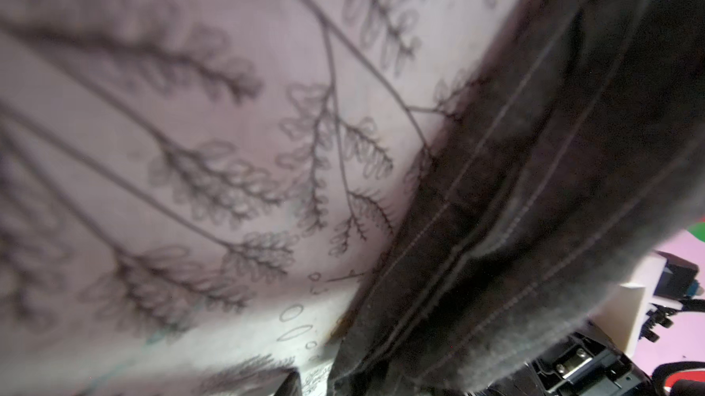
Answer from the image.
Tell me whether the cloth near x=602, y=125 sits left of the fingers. No.
